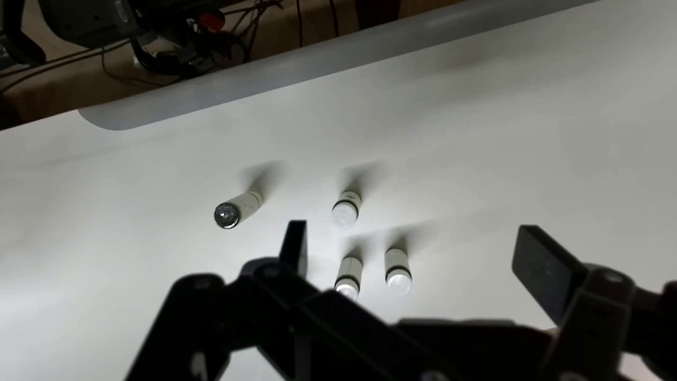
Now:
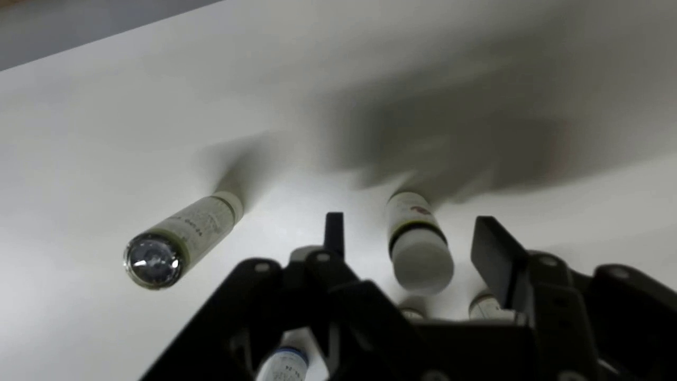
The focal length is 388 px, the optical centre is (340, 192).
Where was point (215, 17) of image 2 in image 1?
[252, 103]
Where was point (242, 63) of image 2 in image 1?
[265, 126]
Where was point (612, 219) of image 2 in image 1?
[455, 208]
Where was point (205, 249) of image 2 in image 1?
[247, 214]
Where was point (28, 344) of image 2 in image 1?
[131, 283]
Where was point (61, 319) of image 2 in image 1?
[153, 267]
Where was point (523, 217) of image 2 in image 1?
[410, 207]
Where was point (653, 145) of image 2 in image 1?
[471, 170]
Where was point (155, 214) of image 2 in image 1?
[213, 204]
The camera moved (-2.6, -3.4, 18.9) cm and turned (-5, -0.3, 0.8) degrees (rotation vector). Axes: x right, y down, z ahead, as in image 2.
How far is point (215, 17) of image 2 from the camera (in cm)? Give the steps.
Match in image 1: (252, 103)
Lens distortion: small
With the camera's turn undone = (252, 103) rotated by (5, 0.3, -0.8) degrees = (251, 68)
Parallax in y = 68 - 17 = 51 px
Pixels from centre = 68 - 192 = -124 px
Depth = (focal length * move down - pixels from centre * move ahead) / parallax = (388 * (-3.4) - (-124) * 18.9) / 51 = (-1319.2 - (-2343.6)) / 51 = 1024.4 / 51 = 20.1 cm
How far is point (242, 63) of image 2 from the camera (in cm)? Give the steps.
Match in image 1: (265, 126)
Lens distortion: small
With the camera's turn undone = (265, 126) rotated by (5, 0.3, -0.8) degrees = (265, 92)
Parallax in y = 92 - 63 = 29 px
Pixels from centre = 92 - 192 = -100 px
Depth = (focal length * move down - pixels from centre * move ahead) / parallax = (388 * (-3.4) - (-100) * 18.9) / 29 = (-1319.2 - (-1890)) / 29 = 570.8 / 29 = 19.7 cm
